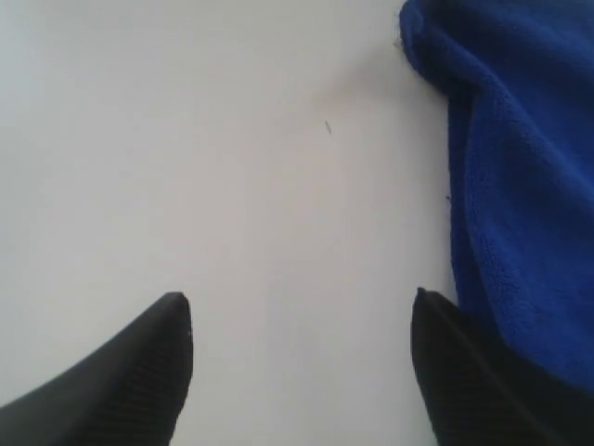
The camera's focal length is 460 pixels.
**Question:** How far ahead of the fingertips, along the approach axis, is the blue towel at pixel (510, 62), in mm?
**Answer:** 124 mm

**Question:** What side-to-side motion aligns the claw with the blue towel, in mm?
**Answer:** right: 99 mm

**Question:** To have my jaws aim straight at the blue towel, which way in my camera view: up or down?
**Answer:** up

